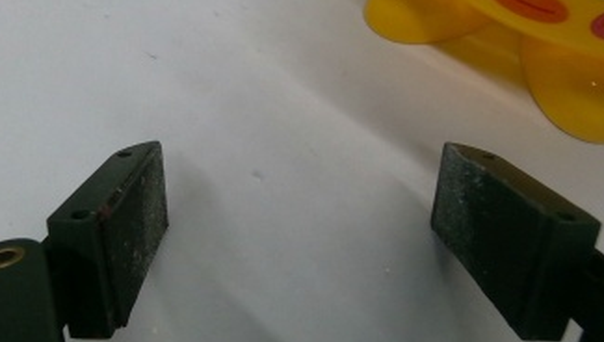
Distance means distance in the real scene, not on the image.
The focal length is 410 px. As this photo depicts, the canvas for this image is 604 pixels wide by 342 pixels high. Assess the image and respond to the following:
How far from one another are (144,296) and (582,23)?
0.373ft

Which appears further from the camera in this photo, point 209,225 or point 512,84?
point 512,84

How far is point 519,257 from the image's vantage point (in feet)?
0.235

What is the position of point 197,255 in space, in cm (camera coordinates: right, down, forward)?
(-2.6, 2.1, 9.9)

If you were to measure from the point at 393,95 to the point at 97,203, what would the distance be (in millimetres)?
91

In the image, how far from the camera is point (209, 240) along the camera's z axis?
0.101m

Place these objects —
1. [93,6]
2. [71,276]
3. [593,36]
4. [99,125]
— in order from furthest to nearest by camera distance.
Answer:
1. [93,6]
2. [99,125]
3. [593,36]
4. [71,276]

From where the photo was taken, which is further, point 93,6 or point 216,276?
point 93,6

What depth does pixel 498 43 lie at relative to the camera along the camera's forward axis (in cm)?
13.7

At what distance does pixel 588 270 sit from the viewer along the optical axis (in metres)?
0.067

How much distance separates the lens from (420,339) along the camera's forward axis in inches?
3.77

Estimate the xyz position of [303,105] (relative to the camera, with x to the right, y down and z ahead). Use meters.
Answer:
(0.000, -0.020, 0.121)

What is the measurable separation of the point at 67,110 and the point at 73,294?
0.073 meters

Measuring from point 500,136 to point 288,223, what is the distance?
0.221 feet

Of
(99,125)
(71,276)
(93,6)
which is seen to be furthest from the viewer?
(93,6)

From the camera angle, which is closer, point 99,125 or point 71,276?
point 71,276

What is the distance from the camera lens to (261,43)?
13.0 centimetres

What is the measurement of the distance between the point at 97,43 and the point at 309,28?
0.070 m

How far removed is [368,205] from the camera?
0.356ft

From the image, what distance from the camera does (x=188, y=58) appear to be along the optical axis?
12.5 centimetres

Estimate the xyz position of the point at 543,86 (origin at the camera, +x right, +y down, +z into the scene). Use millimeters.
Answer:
(70, -25, 123)

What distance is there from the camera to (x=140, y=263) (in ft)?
0.244
